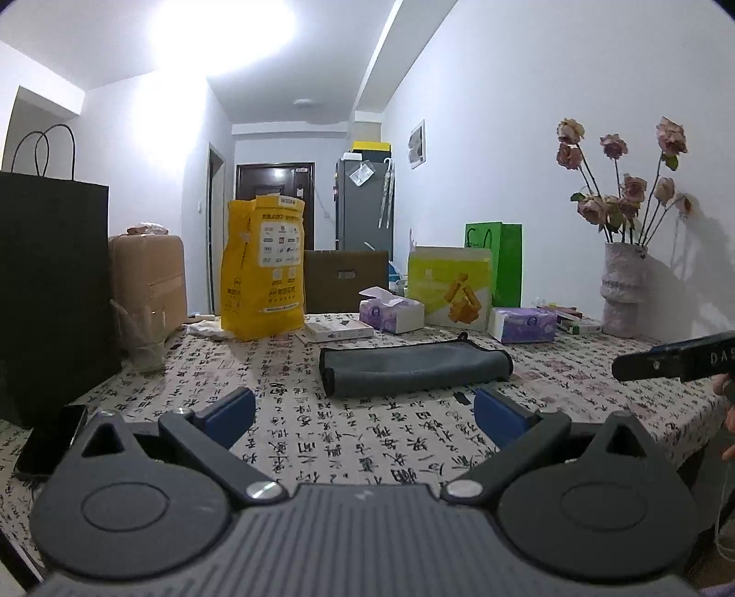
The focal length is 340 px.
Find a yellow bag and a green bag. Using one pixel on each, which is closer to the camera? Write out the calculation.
Yellow bag: pixel (261, 283), depth ~ 68.9 cm
Green bag: pixel (504, 239), depth ~ 81.4 cm
Compare the depths: 68.9 < 81.4
Answer: yellow bag
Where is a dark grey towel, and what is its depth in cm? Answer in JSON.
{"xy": [404, 372], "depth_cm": 47.3}
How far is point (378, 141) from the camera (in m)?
3.778
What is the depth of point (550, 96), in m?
0.980
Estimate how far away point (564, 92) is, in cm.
89.4
